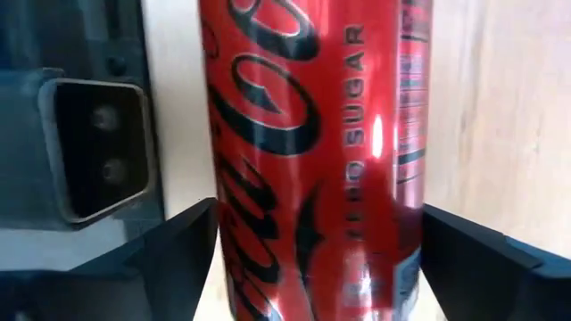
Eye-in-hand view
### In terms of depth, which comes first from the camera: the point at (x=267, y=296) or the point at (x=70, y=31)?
The point at (x=267, y=296).

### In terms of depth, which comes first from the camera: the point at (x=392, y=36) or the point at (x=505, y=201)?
The point at (x=392, y=36).

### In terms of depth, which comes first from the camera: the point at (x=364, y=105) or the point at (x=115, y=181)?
The point at (x=364, y=105).

